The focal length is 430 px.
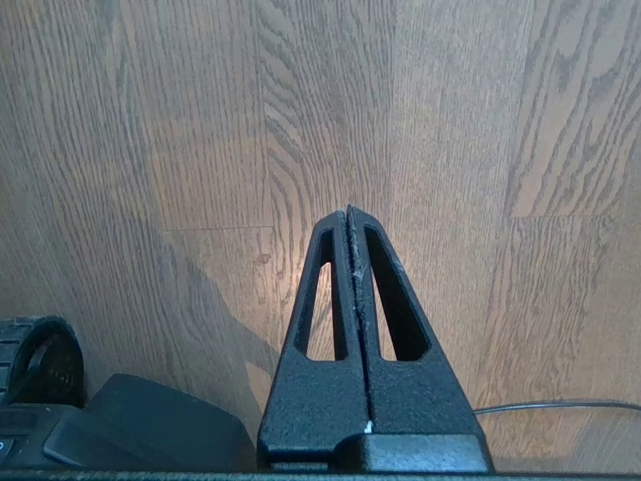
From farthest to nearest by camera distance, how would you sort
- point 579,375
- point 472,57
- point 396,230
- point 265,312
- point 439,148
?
point 579,375
point 265,312
point 396,230
point 439,148
point 472,57

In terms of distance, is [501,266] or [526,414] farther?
[526,414]

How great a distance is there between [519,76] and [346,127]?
17.0cm

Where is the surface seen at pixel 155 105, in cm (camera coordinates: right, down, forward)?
(-16.3, -13.3, 42.0)

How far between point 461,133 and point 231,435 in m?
0.44

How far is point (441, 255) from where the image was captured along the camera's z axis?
48.4cm

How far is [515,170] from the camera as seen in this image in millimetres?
447

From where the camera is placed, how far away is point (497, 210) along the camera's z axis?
0.46 m

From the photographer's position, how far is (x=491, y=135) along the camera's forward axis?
0.43 m

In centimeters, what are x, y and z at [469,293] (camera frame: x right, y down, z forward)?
(17.4, 6.2, 50.3)

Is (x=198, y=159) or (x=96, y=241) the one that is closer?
(x=198, y=159)

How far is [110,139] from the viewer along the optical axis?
43.3 centimetres

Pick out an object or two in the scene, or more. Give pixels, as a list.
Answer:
- thin cable (583, 404)

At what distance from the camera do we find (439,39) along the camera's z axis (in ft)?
1.30

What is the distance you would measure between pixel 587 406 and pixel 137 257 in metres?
0.61

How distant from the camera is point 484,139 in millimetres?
434

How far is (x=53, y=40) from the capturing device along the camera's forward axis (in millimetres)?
394

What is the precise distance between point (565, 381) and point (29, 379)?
629 millimetres
